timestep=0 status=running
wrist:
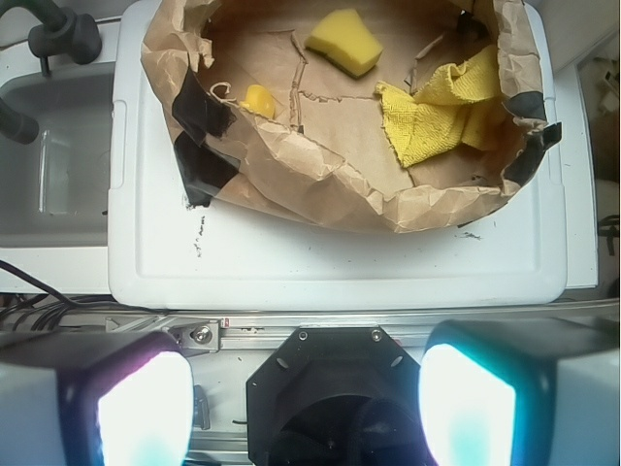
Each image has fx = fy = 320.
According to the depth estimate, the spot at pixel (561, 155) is 28.2 cm from the camera.
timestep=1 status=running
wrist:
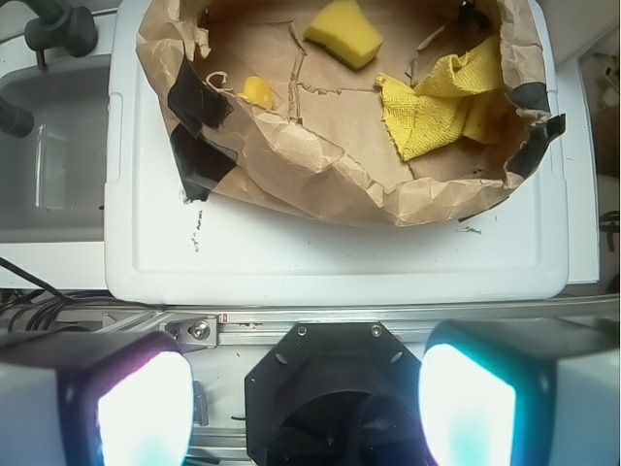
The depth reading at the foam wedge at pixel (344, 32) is 25.8 cm.
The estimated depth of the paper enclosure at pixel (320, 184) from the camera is 18.4 cm.
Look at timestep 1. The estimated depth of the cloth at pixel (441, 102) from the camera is 24.2 cm.
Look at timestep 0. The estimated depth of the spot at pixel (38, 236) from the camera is 29.7 cm.
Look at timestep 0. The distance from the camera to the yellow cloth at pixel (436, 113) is 25.0 cm.
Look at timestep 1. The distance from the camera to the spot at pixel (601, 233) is 27.6 cm.
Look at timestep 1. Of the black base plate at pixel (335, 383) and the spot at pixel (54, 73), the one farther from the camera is the spot at pixel (54, 73).
